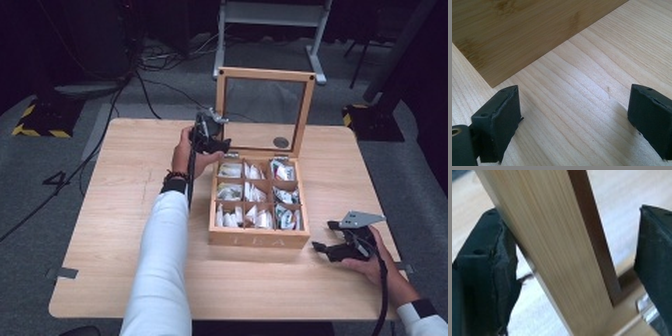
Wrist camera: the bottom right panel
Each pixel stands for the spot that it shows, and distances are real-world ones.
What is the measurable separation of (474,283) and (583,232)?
3.1cm

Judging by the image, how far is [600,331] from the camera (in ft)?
0.377

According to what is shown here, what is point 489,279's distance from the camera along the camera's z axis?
77mm

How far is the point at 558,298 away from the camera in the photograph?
0.088 metres

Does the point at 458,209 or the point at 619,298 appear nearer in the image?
the point at 619,298

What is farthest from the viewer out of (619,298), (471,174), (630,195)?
(471,174)

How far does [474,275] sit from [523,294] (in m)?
0.137

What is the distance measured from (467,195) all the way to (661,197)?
16.7 cm

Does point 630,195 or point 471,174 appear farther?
point 471,174

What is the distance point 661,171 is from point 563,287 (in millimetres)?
201

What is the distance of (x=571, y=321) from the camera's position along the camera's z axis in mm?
105

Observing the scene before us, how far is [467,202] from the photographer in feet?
0.845

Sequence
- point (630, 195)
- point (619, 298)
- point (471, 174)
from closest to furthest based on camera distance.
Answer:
point (619, 298) → point (630, 195) → point (471, 174)

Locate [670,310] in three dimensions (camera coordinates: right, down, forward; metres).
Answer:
(0.031, 0.017, 0.087)

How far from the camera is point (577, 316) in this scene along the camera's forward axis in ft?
0.342

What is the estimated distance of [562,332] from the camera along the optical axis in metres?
0.197

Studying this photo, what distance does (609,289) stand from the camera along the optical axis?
104 mm

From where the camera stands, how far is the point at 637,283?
0.109 meters

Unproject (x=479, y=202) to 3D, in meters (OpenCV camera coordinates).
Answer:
(-0.072, -0.044, 0.256)

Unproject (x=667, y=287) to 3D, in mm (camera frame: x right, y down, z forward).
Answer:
(31, 10, 88)

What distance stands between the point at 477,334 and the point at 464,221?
18.1 cm
